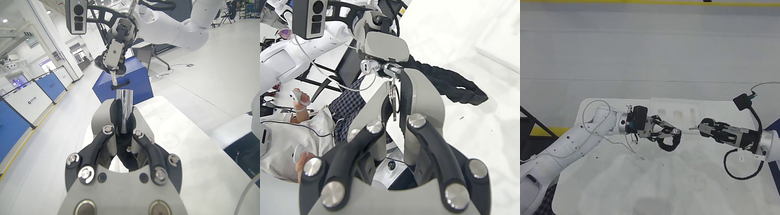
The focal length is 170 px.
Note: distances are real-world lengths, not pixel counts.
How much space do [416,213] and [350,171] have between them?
2.9 cm

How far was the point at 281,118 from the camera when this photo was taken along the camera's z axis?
0.917 m

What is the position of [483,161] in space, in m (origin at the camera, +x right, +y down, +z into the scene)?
(0.222, 0.130, 0.396)

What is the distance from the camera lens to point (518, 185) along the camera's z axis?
0.341 meters

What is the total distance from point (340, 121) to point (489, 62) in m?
0.755

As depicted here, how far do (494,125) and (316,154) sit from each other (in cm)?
77.8

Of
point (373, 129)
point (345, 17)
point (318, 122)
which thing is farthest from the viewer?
point (318, 122)

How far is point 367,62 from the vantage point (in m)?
0.195

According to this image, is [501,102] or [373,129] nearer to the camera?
[373,129]

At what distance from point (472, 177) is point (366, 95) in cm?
70.0

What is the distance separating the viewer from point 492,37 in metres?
0.384

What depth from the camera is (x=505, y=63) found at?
0.358 m

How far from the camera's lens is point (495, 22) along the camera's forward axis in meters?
0.382

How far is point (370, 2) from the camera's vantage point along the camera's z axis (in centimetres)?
28.6

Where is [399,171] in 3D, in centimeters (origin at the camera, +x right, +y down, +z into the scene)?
(4.3, 31.2, 85.9)

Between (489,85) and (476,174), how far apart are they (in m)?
0.412

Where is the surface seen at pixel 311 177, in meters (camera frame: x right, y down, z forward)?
(-0.032, 0.028, 0.072)

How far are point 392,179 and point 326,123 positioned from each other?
44.4cm

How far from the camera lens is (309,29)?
0.219 metres

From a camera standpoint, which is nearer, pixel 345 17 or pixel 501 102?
pixel 345 17

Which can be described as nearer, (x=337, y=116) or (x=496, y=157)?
(x=496, y=157)

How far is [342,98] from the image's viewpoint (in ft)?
3.088

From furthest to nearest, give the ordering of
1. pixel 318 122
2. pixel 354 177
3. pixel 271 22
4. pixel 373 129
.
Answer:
pixel 271 22
pixel 318 122
pixel 373 129
pixel 354 177
